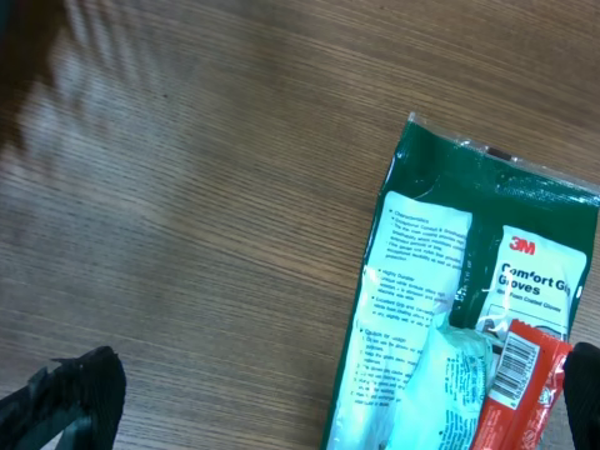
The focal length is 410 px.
- Could you tell me how far to the left or right the red tube-like pack at column 525, row 391 is from the fingers, in cm? A rough figure will do.
- 8 cm to the right.
- Give the vertical distance between the gripper's pointing direction and the red tube-like pack at column 525, row 391 in the hand-mounted camera view. Measure in cm. A rough figure will do.
- 8 cm down.
- how far forward must the claw go to be level with the red tube-like pack at column 525, row 391
Measure in cm. A rough figure will do.
- 6 cm.
- If the end effector travels 7 cm straight along where it's pointed, does it stop short of the green packet at column 481, row 244? True or false?
- True.
- How far apart sideways are the gripper tips and the green packet at column 481, row 244, and in what direction, in cm? A rough figure will do.
- 7 cm to the right.
